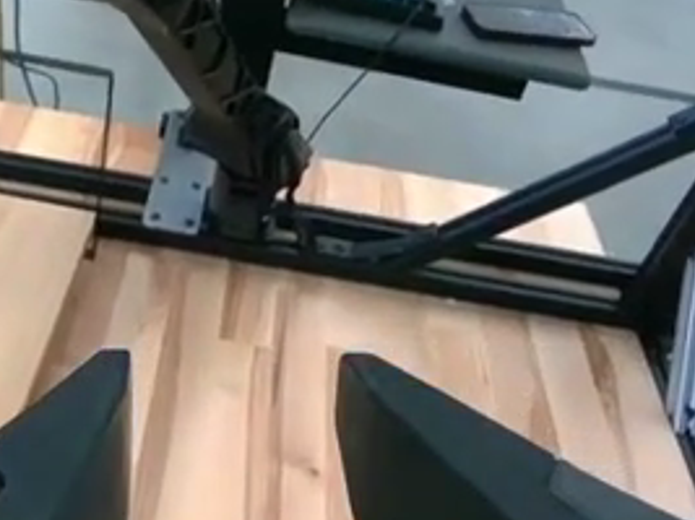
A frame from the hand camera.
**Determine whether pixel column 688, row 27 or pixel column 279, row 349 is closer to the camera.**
pixel column 279, row 349

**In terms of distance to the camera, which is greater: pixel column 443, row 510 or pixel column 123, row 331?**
pixel column 123, row 331

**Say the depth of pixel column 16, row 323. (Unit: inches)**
approximately 22.5 inches

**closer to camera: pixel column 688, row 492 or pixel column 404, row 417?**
pixel column 404, row 417

